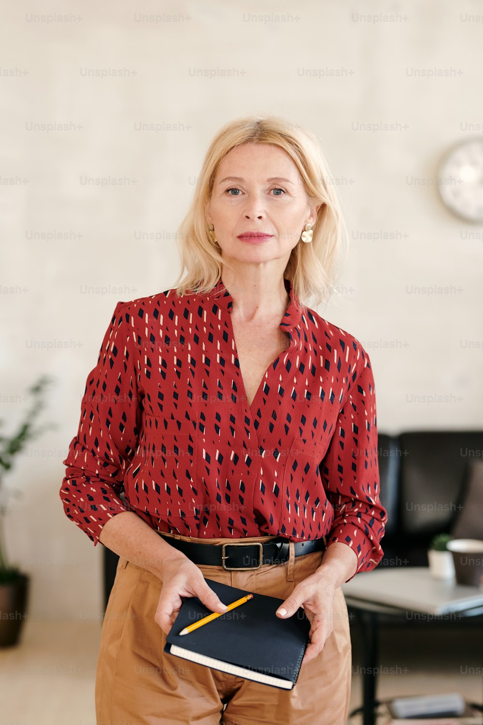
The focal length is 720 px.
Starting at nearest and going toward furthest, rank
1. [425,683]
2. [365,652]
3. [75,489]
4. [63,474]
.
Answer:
1. [75,489]
2. [365,652]
3. [425,683]
4. [63,474]

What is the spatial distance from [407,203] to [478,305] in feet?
2.20

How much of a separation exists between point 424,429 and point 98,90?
8.05ft

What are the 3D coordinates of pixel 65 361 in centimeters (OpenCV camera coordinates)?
(-92, 0, 375)

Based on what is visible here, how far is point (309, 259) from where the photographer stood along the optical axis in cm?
134

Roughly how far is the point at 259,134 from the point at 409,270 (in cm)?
276

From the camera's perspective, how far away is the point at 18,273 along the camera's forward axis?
3.73m

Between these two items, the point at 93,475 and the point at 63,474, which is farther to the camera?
the point at 63,474

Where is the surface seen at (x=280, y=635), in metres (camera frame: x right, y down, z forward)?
(0.06, 0.39, 1.02)

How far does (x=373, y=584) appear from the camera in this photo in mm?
2451

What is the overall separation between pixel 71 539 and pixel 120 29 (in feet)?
8.74

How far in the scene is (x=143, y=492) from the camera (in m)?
1.15

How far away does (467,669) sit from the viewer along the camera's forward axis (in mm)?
3188

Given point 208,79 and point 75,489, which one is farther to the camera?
point 208,79

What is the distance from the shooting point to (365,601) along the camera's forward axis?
2.40m

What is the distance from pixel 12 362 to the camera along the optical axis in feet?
12.3

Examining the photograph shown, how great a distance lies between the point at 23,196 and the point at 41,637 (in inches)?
87.8

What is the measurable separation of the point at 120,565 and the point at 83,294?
2693 mm

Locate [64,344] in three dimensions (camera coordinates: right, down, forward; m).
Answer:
(-0.92, -0.09, 3.75)

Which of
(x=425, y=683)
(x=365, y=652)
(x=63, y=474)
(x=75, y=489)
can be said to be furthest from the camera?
(x=63, y=474)

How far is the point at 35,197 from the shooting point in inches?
147

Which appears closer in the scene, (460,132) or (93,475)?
(93,475)

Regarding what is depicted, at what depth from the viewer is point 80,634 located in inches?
142
